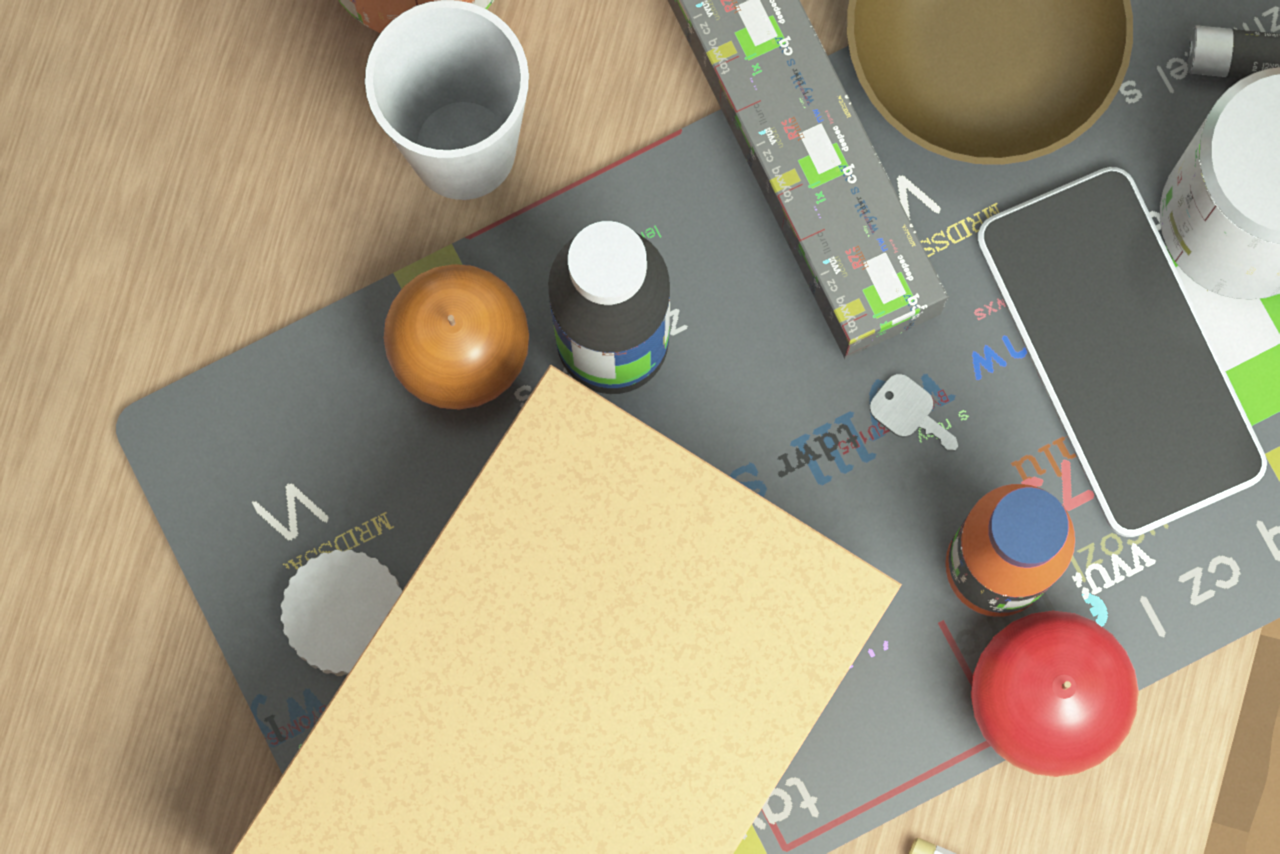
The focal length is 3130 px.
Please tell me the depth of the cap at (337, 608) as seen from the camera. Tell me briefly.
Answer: I'd say 132 cm.
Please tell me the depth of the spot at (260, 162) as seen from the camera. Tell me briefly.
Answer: I'd say 137 cm.
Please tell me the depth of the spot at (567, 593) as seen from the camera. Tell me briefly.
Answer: I'd say 125 cm.
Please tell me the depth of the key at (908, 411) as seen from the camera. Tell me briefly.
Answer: I'd say 134 cm.
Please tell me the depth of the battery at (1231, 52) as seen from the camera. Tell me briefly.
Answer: I'd say 135 cm.
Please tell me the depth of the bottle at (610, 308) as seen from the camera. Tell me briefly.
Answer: I'd say 122 cm.
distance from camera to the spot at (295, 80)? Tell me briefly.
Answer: Looks like 138 cm.
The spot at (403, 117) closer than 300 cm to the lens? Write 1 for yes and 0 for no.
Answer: 1
